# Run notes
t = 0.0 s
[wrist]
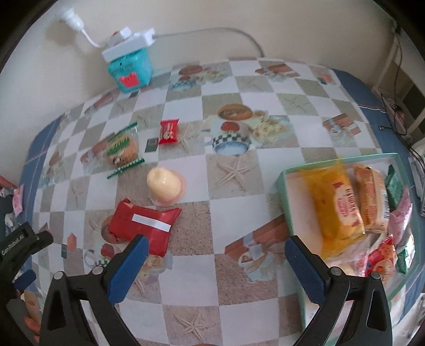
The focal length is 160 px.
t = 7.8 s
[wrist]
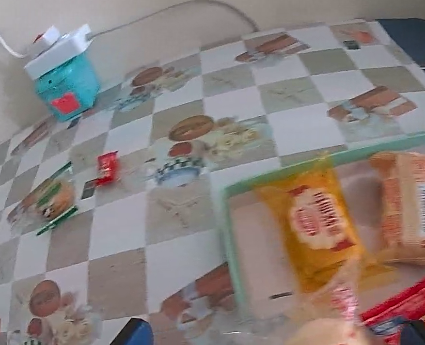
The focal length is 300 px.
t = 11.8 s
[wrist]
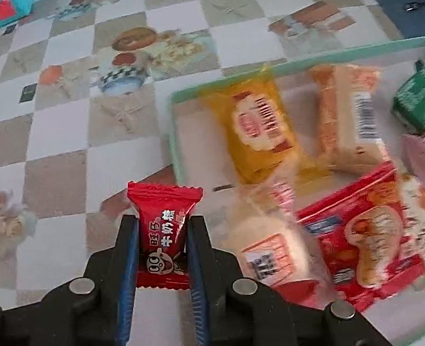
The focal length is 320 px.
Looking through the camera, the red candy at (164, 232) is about 118 millimeters away.
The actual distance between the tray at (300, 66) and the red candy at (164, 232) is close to 204 millimeters.
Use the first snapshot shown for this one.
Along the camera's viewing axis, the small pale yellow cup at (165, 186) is 168 millimeters out.
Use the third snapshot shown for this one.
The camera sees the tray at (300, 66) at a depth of 260 millimeters.
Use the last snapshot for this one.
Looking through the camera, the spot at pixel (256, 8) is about 335 millimeters away.
